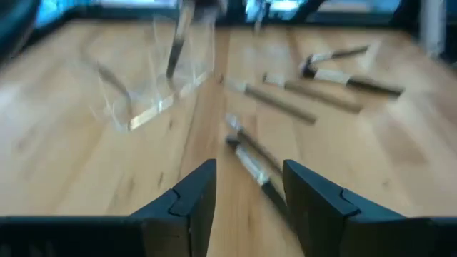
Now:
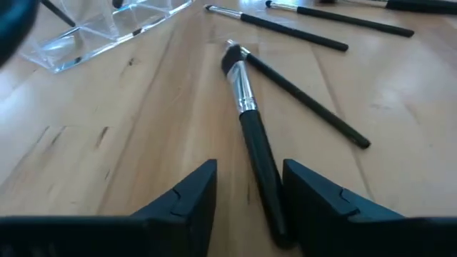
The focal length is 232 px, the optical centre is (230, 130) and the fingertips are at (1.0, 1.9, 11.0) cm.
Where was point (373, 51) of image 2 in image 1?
[333, 123]
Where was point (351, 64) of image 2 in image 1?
[317, 134]
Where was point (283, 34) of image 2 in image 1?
[274, 106]
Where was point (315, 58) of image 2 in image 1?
[293, 128]
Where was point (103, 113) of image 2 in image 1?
[156, 164]
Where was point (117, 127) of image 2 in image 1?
[168, 174]
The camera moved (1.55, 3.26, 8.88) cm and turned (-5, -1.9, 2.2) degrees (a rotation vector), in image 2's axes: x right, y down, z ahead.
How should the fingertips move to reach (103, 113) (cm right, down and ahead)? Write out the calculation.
Match in image 1: (156, 164)
Lens distortion: small
Without the rotation = (156, 164) rotated by (5, 1.9, -2.2) degrees = (166, 146)
Disparity in x = 166 - 103 = 63 px
Pixels from centre = 166 - 230 = -64 px
Depth = (focal length * move right - pixels from centre * move ahead) / disparity = (232 * 1.55 - (-64) * 8.88) / 63 = (359.6 - (-568.32)) / 63 = 927.92 / 63 = 14.7 cm
Right of the camera = (x - centre x) * depth / focal length = (103 - 230) * 14.7 / 232 = -8.0 cm
Down from the camera = (y - centre y) * depth / focal length = (113 - 130) * 14.7 / 232 = -1.1 cm
Offset = (right, down, depth) - fingertips = (-8.0, -1.1, 14.7) - (1.0, 1.9, 11.0) = (-9.0, -3.0, 3.7) cm
If I closed now, would that point be between the fingertips? no
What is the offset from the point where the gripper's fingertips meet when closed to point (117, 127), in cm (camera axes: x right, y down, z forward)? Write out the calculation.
Match in image 1: (168, 174)
Lens distortion: small
Without the rotation = (168, 174) rotated by (5, 1.9, -2.2) degrees = (178, 155)
Disparity in x = 178 - 117 = 61 px
Pixels from centre = 178 - 230 = -52 px
Depth = (focal length * move right - pixels from centre * move ahead) / disparity = (232 * 1.55 - (-52) * 8.88) / 61 = (359.6 - (-461.76)) / 61 = 821.36 / 61 = 13.5 cm
Right of the camera = (x - centre x) * depth / focal length = (117 - 230) * 13.5 / 232 = -6.6 cm
Down from the camera = (y - centre y) * depth / focal length = (127 - 130) * 13.5 / 232 = -0.2 cm
Offset = (right, down, depth) - fingertips = (-6.6, -0.2, 13.5) - (1.0, 1.9, 11.0) = (-7.6, -2.1, 2.5) cm
If I closed now, would that point be between the fingertips? no
